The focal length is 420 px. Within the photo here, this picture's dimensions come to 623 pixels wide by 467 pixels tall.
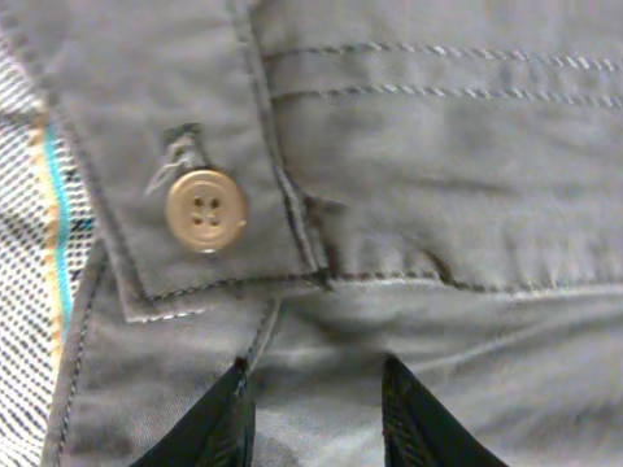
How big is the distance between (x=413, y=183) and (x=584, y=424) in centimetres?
8.7

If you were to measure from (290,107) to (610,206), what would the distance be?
8.7 centimetres

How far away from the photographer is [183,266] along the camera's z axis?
9.4 centimetres

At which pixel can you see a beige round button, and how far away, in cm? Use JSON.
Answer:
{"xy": [205, 210], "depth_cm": 9.2}

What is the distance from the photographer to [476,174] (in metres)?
0.102

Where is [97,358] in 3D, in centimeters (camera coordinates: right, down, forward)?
(-4.8, 2.8, 9.6)

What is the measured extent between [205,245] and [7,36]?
0.059 metres

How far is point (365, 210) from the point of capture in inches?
3.87

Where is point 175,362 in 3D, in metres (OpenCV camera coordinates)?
(-0.031, 0.030, 0.098)

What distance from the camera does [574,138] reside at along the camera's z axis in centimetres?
10.5

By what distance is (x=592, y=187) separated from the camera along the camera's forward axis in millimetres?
107

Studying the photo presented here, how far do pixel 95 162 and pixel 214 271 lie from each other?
3.4cm

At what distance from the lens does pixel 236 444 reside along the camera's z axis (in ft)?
0.256

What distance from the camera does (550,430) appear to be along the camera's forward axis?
0.378 ft

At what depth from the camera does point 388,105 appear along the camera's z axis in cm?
9.8
